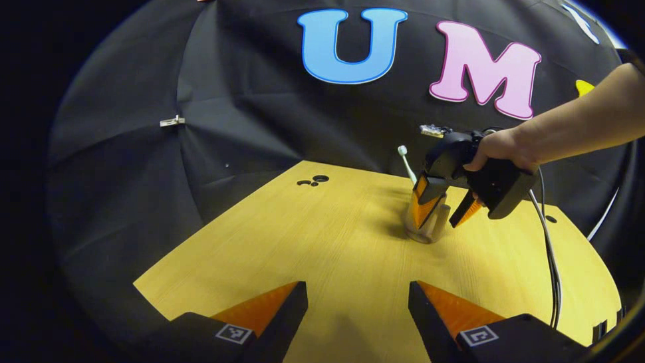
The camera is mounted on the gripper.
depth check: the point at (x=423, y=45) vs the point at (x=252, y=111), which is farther The point at (x=252, y=111), it's more distant.
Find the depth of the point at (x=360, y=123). Approximately 66.5cm.
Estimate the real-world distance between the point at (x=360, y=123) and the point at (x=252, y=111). Roughly 38.7cm.
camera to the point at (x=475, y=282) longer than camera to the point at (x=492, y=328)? Yep.
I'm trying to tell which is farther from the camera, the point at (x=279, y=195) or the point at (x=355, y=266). It's the point at (x=279, y=195).
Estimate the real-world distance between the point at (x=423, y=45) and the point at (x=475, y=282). The distance is about 68.7cm.
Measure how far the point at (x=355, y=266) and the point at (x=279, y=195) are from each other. Somewhere around 32.0cm.
